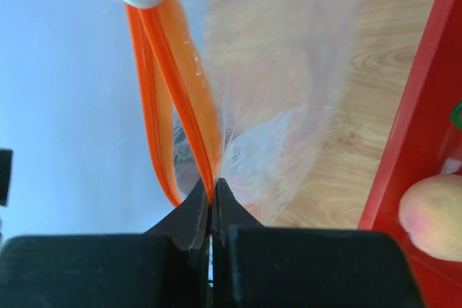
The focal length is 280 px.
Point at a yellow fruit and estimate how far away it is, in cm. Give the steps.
Position in the image: (446, 202)
Opposite edges: (445, 174), (445, 259)
Size in pixels = 259 - 174 = 85 px
True size ≈ 7.2 cm
Distance from the camera = focal length * true size / size in pixels = 280 * 7.2 / 85 = 23.7 cm
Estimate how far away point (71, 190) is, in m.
0.647
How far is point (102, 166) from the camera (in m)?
0.666
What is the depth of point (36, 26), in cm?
53.5
